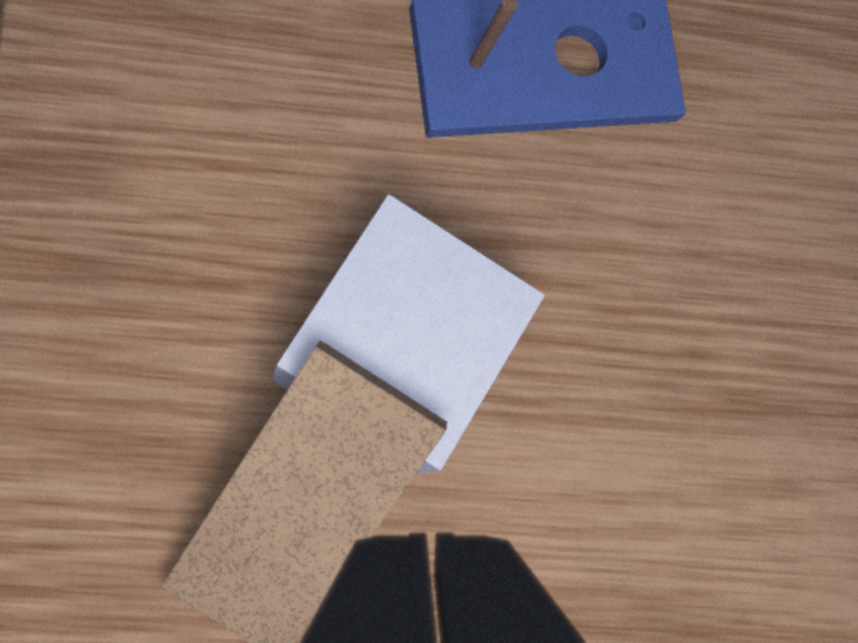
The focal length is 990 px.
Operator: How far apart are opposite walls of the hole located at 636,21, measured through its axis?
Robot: 0.4 inches
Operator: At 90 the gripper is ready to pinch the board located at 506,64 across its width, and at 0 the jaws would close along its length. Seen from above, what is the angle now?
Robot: 6°
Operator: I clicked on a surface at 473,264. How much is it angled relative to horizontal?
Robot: 0°
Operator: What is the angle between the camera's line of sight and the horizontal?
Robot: 74°
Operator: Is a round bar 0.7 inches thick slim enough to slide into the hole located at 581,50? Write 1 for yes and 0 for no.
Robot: 1
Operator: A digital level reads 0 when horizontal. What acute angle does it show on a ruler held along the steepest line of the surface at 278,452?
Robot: 28°
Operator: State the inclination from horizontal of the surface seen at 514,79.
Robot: 0°
